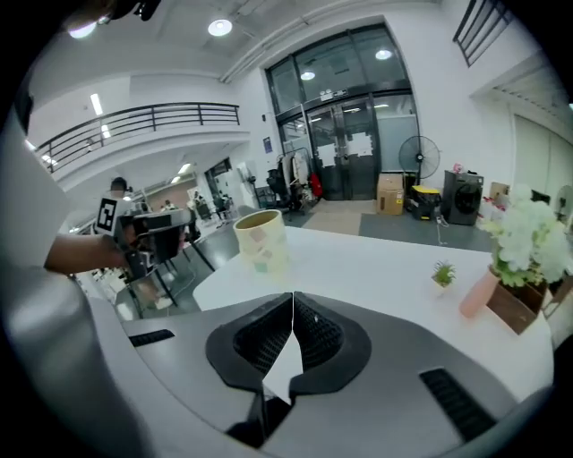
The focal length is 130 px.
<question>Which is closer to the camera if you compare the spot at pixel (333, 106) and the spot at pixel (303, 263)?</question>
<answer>That's the spot at pixel (303, 263).</answer>
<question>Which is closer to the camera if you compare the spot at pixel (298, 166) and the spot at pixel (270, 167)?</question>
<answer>That's the spot at pixel (298, 166).</answer>
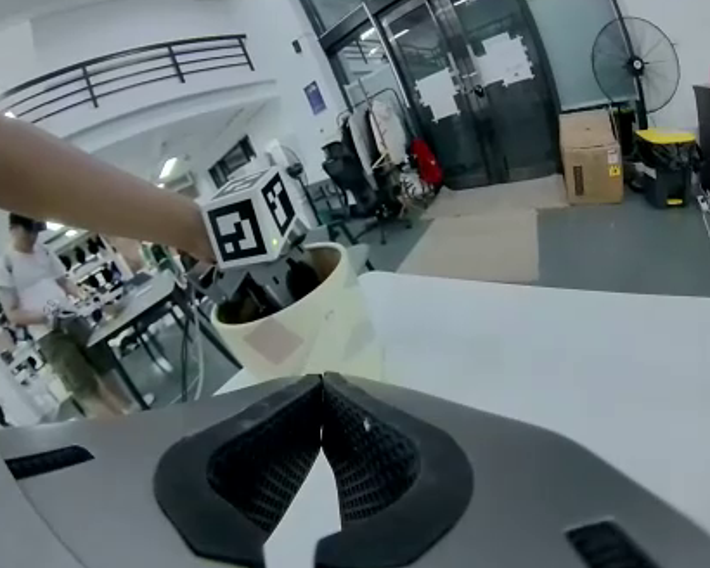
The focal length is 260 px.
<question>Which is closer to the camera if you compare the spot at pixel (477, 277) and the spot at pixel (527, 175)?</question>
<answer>That's the spot at pixel (477, 277).</answer>
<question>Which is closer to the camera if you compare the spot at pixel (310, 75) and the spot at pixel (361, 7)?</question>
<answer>That's the spot at pixel (361, 7).</answer>
